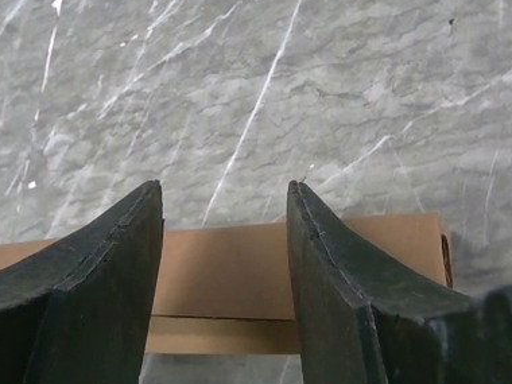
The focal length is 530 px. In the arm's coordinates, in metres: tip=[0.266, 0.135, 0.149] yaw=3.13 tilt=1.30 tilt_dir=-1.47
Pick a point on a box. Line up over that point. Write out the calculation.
Box: at (224, 282)
Where the gripper would land: (337, 271)
Gap right in the image ≈ -0.008 m
Gap up in the image ≈ -0.021 m
Image right, in the arm's axes = (cos(yaw), sin(yaw)) = (cos(3.13), sin(3.13)) = (-1.000, 0.012)
Image up, in the arm's axes = (-sin(yaw), cos(yaw)) = (-0.012, -1.000)
Move = gap right · image right + gap up · image up = -0.008 · (-1.000, 0.012) + (-0.021) · (-0.012, -1.000) = (0.008, 0.021) m
Target = tip + move = (0.266, 0.135) + (0.008, 0.021) = (0.274, 0.156) m
Length of the move = √(0.008² + 0.021²) = 0.022 m
Lined up to begin with (within 0.02 m)? 0.022 ≥ 0.02, so no
